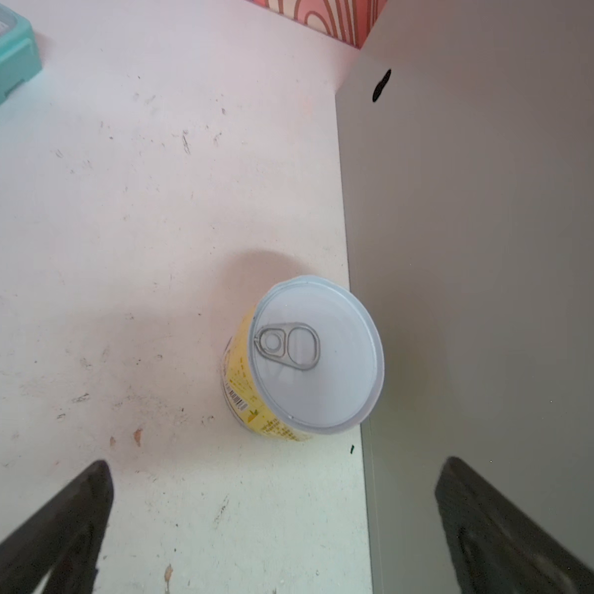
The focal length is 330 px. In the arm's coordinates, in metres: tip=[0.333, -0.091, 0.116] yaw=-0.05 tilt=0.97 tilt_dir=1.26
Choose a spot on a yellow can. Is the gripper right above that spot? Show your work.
Yellow can: pixel (302, 360)
Going straight down, the gripper lands at: (203, 476)
Error right in the picture ~ 0.033 m
Error up in the picture ~ 0.048 m
Picture right, in the arm's axes = (cos(yaw), sin(yaw)) = (cos(-0.05), sin(-0.05)) = (0.999, -0.050)
Picture up, in the arm's axes = (-sin(yaw), cos(yaw)) = (0.050, 0.999)
Move = error right * picture right + error up * picture up = 0.033 * (0.999, -0.050) + 0.048 * (0.050, 0.999) = (0.035, 0.046) m
Target = tip + move = (0.333, -0.091) + (0.035, 0.046) = (0.368, -0.045) m
Length of the move = sqrt(0.035**2 + 0.046**2) = 0.058 m
Lined up (within 0.02 m)? 0.058 >= 0.02, so no
